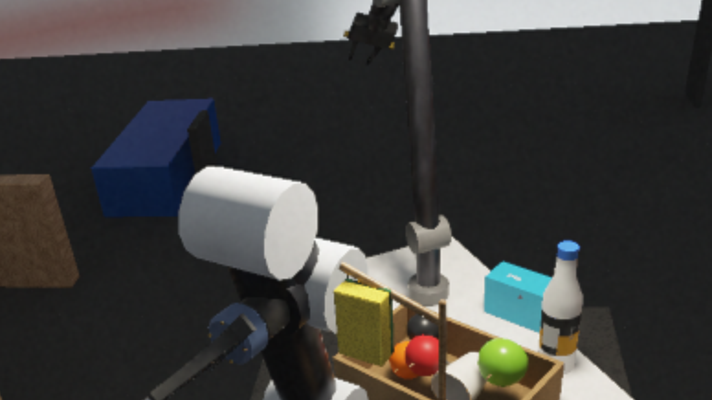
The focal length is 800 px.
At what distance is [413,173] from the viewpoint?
4.723 feet

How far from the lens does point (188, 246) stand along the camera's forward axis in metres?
0.893

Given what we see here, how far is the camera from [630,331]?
269.8cm

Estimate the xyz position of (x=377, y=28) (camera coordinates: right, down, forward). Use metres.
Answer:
(0.035, -0.308, 1.512)

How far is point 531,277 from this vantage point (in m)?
1.450

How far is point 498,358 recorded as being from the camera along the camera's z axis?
3.968 feet

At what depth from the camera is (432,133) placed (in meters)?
1.412

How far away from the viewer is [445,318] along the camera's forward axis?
0.859m

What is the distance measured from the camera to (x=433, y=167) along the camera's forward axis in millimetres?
1434

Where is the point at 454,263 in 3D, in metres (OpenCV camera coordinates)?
(0.200, 0.133, 1.658)

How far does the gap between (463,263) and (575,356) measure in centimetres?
37.4
